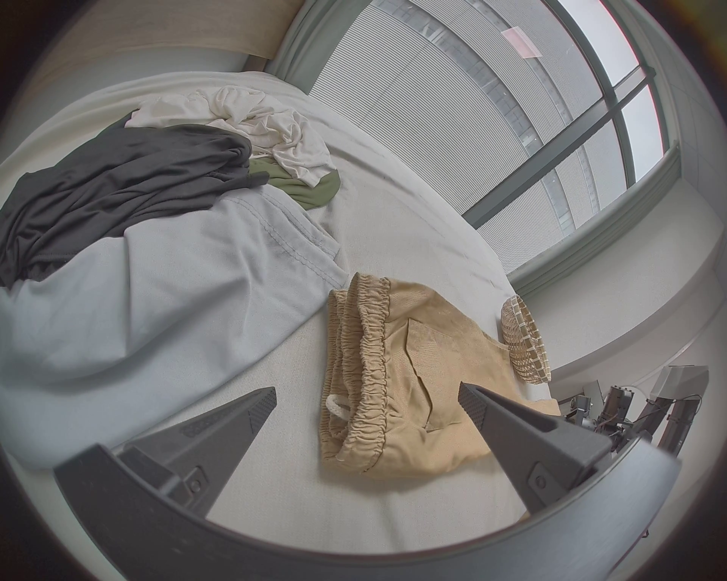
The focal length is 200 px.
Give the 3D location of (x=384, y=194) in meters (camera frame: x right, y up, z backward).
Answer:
(0.052, 0.230, -0.439)

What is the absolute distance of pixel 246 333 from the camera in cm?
12.7

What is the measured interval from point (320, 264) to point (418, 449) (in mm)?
190

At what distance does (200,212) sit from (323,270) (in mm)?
124

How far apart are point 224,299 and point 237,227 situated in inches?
2.20

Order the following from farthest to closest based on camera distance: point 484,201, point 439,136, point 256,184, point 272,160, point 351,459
point 484,201 → point 439,136 → point 272,160 → point 256,184 → point 351,459

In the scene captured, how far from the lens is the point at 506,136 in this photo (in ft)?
2.78

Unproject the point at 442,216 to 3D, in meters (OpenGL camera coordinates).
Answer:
(0.318, 0.296, -0.720)

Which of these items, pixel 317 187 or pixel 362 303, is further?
pixel 317 187

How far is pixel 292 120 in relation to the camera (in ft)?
0.79

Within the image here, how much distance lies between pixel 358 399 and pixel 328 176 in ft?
1.05

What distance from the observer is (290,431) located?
11.9 cm

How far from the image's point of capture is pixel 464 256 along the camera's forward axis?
604mm

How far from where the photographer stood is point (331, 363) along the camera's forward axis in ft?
0.54

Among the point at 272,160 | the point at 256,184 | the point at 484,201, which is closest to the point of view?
the point at 256,184

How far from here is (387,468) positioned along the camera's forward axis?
4.30 inches

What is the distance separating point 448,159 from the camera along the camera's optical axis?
102.7 centimetres

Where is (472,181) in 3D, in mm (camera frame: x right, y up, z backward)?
(749, 748, -1122)

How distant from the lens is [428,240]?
18.08 inches

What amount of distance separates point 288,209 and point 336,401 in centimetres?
18.1

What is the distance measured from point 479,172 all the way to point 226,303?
151.8 centimetres

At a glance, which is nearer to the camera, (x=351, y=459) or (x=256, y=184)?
(x=351, y=459)

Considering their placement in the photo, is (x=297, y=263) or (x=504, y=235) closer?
(x=297, y=263)
